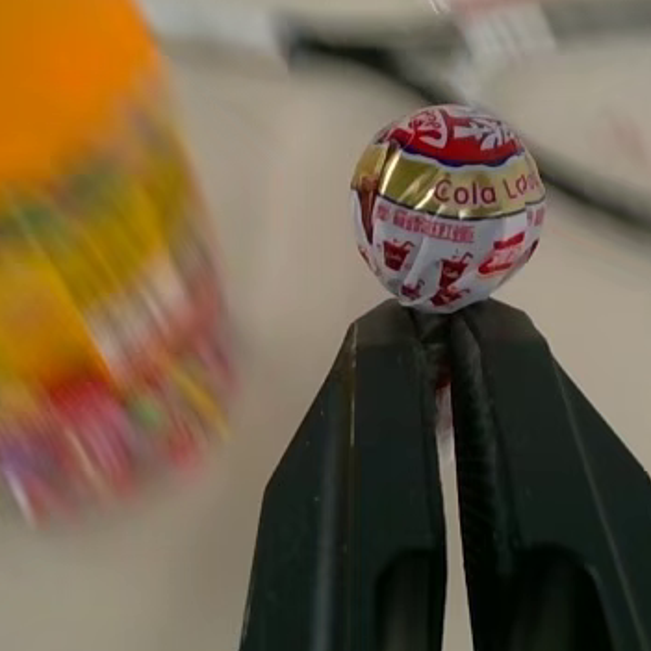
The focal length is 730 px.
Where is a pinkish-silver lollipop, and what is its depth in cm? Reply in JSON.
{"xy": [447, 206], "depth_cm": 8.3}
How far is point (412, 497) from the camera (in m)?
0.062
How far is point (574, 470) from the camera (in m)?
0.064
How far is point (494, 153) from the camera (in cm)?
8.7
